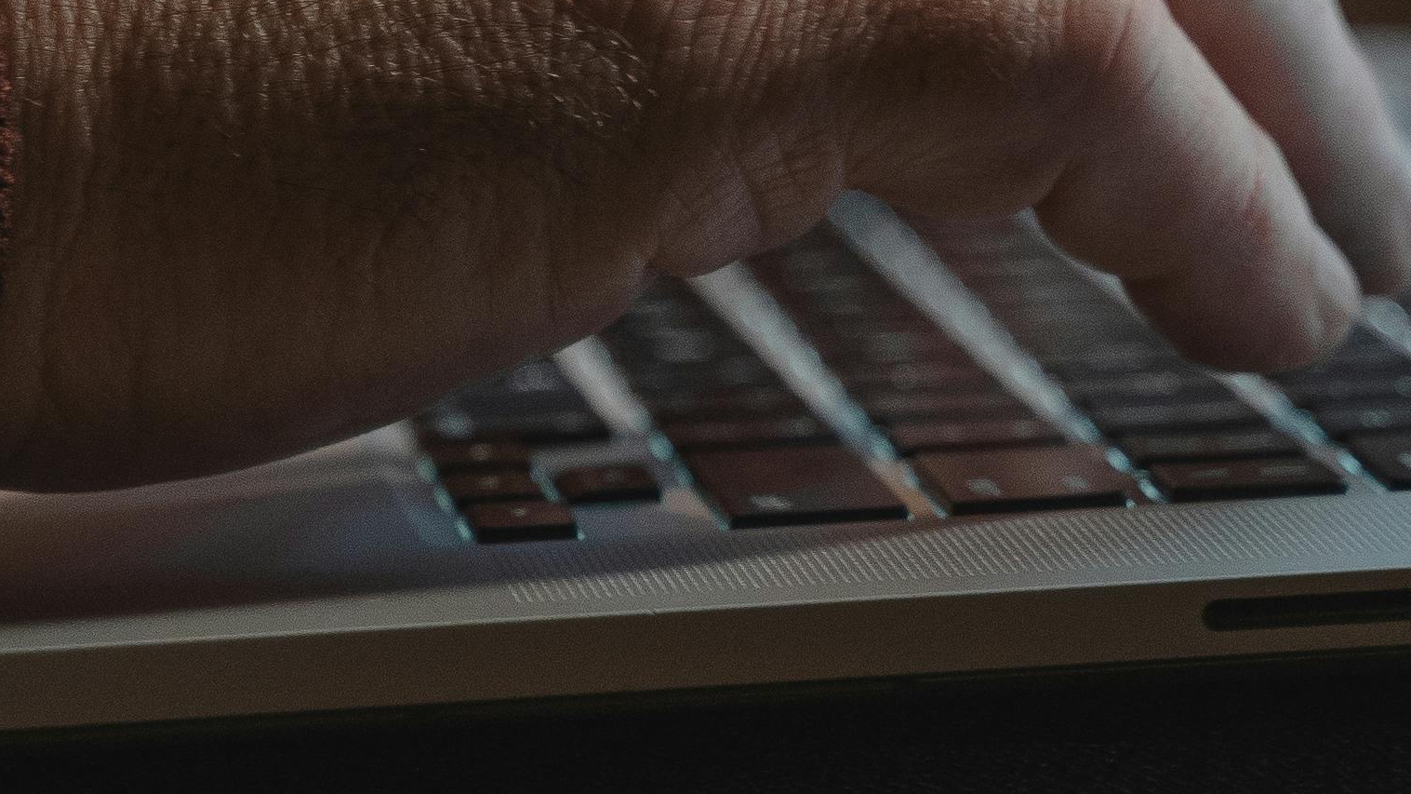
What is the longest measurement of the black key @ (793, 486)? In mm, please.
17 millimetres or so.

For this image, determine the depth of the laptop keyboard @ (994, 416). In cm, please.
Roughly 30.7 centimetres.

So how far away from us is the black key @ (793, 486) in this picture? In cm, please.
The depth is 28.7 centimetres.

